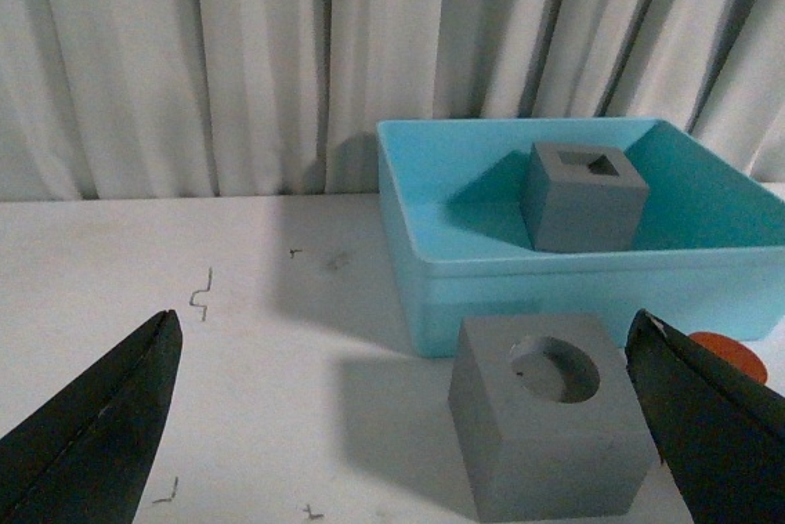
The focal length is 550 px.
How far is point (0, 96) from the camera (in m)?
0.544
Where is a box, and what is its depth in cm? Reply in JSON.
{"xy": [452, 274], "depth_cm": 37.5}
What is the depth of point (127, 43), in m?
0.522
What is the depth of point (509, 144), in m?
0.595
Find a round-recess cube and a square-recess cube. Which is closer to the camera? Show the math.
Round-recess cube: at (549, 432), depth: about 28.3 cm
Square-recess cube: at (583, 195), depth: about 50.0 cm
Comparison: 28.3 < 50.0
Closer: round-recess cube
